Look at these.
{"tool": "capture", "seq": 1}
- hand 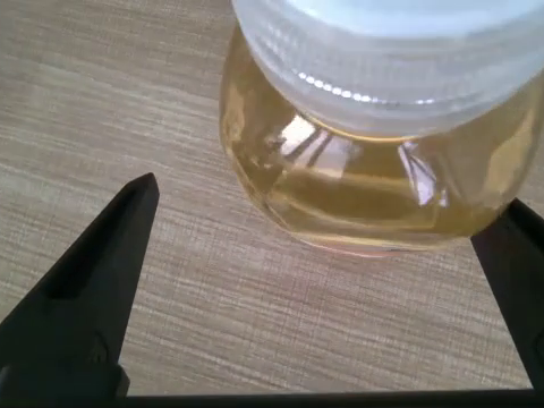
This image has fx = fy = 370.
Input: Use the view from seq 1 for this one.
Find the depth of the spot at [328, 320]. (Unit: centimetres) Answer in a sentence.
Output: From the lens, the spot at [328, 320] is about 18.4 cm away.
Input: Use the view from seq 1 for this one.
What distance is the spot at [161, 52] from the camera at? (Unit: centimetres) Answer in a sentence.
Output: Seen from the camera, the spot at [161, 52] lies at a depth of 22.2 cm.
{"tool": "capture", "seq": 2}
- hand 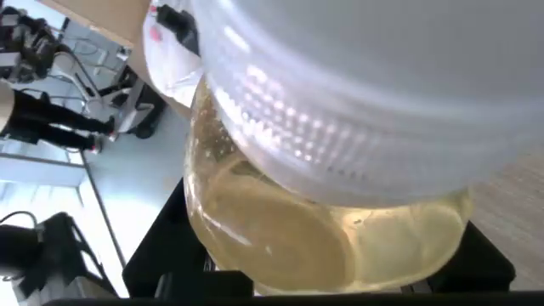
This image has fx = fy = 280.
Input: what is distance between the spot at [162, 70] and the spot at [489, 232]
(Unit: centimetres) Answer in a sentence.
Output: A string stretched from the spot at [162, 70] to the spot at [489, 232] would measure 52.0 cm.
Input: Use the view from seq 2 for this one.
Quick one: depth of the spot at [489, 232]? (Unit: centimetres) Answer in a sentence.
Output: From the lens, the spot at [489, 232] is about 22.5 cm away.
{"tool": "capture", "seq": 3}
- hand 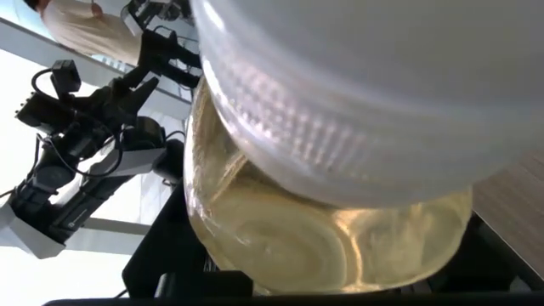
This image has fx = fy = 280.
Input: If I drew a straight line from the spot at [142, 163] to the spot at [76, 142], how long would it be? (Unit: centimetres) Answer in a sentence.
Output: The 3D distance between the spot at [142, 163] and the spot at [76, 142] comes to 11.5 cm.
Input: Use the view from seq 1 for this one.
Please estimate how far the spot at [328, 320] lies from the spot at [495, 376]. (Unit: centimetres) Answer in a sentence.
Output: The straight-line distance between the spot at [328, 320] and the spot at [495, 376] is 8.2 cm.
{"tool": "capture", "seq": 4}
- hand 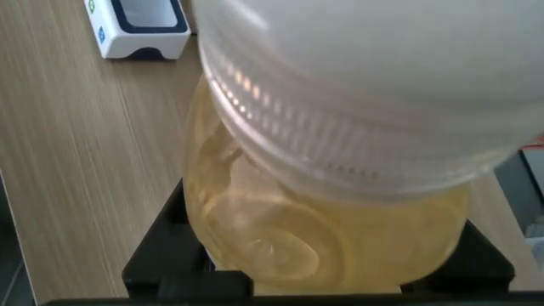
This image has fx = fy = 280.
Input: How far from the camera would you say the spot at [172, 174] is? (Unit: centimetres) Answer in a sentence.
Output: In this image, the depth of the spot at [172, 174] is roughly 38.0 cm.
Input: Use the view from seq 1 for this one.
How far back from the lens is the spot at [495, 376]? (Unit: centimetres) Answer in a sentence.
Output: The range from the camera to the spot at [495, 376] is 17.3 cm.
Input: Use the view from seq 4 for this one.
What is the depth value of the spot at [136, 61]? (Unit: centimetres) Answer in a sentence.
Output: From the lens, the spot at [136, 61] is about 40.0 cm away.
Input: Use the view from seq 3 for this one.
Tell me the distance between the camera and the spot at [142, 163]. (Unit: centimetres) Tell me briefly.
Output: The spot at [142, 163] is at a depth of 53.2 cm.
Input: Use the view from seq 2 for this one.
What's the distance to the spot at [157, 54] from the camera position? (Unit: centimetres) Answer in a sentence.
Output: From the lens, the spot at [157, 54] is about 50.4 cm away.
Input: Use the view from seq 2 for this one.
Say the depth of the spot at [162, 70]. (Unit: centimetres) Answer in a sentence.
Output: Relative to the camera, the spot at [162, 70] sits at a depth of 50.9 cm.
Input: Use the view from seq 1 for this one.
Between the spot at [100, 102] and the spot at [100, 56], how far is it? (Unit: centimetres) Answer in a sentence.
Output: The Euclidean distance from the spot at [100, 56] to the spot at [100, 102] measures 3.1 cm.
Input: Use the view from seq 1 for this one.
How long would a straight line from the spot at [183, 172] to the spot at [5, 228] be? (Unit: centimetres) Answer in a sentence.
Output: The segment joining the spot at [183, 172] and the spot at [5, 228] has a length of 10.8 cm.
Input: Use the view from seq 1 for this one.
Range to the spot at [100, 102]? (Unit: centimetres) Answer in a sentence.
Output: The z-distance from the camera to the spot at [100, 102] is 22.0 cm.
